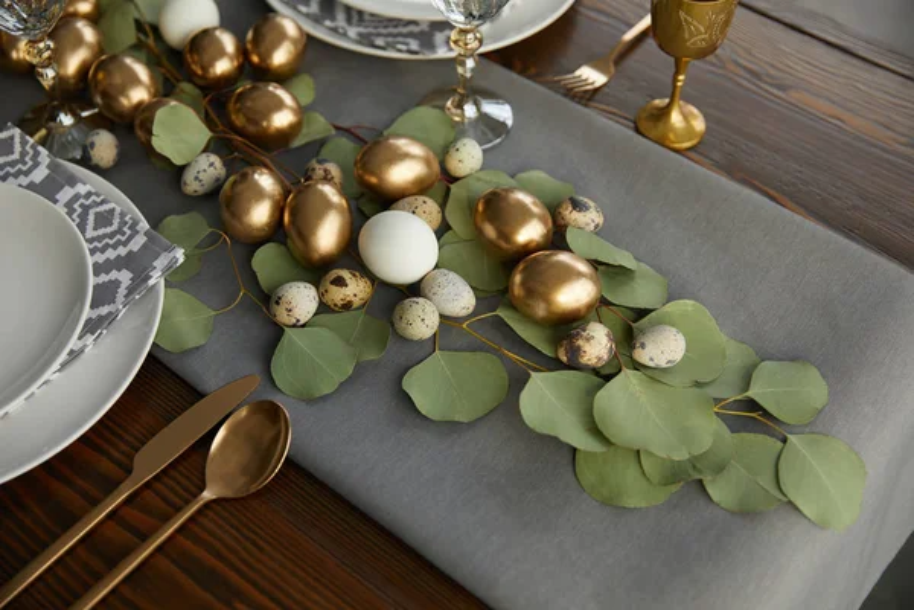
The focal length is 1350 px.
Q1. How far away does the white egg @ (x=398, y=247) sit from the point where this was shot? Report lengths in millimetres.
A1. Somewhere near 815mm.

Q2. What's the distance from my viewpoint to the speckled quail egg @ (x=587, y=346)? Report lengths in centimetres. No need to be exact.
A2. The camera is 78cm from the speckled quail egg @ (x=587, y=346).

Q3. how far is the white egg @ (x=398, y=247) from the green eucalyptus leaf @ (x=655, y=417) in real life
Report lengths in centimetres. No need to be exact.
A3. roughly 19cm

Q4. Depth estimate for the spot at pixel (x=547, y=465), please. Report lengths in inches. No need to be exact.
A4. The spot at pixel (x=547, y=465) sits about 30in away.

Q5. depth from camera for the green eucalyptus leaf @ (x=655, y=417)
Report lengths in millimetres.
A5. That's 758mm.

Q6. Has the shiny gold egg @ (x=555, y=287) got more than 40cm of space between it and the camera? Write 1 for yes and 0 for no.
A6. 1

